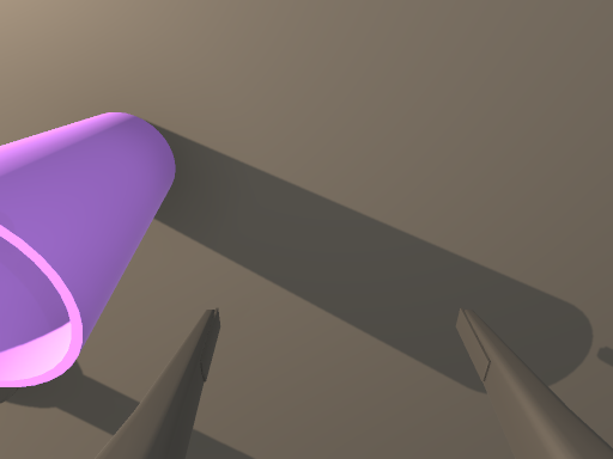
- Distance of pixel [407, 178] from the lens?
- 0.189 m
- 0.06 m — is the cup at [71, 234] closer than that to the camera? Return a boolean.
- false
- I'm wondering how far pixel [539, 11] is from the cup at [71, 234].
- 0.177 m
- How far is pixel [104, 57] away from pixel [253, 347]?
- 0.175 m
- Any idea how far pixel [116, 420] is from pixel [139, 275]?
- 0.143 m
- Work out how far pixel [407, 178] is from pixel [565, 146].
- 0.069 m
